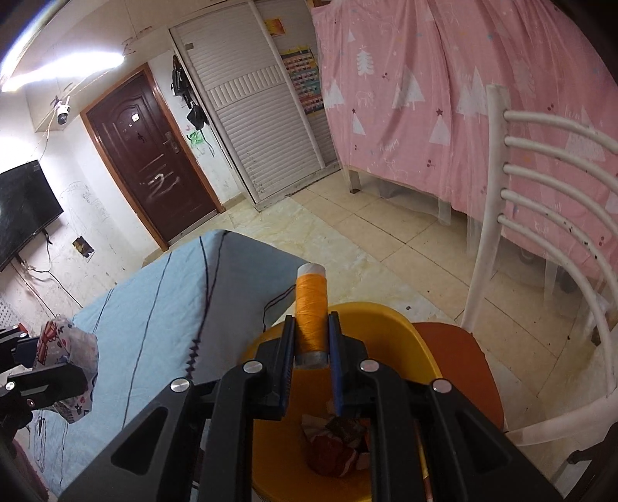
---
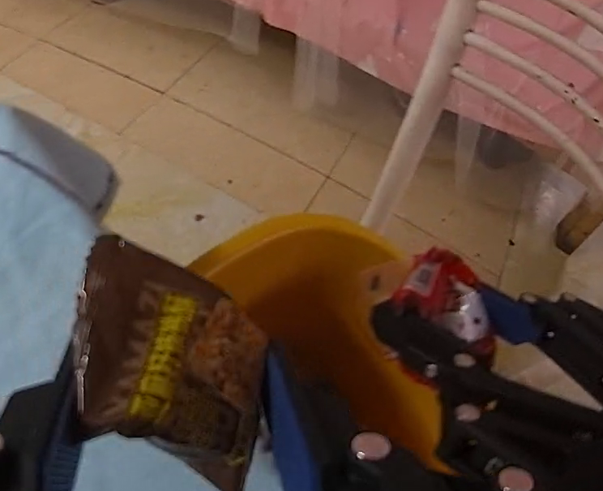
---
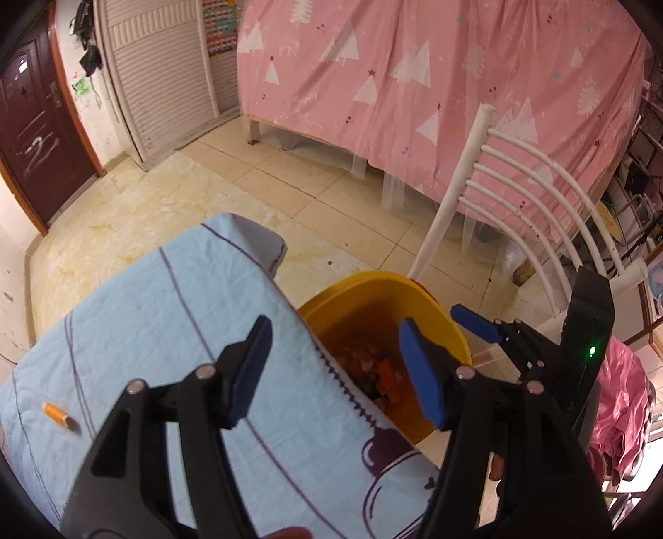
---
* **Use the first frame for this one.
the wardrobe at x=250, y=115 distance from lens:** 1.69 m.
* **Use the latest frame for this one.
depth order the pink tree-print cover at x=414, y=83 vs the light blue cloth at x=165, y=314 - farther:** The pink tree-print cover.
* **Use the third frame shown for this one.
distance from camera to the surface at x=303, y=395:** 0.17 m.
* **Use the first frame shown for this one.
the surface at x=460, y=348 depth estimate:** 0.37 m.
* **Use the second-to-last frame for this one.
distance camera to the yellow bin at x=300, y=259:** 0.38 m.
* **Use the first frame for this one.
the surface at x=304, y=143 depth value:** 2.03 m.
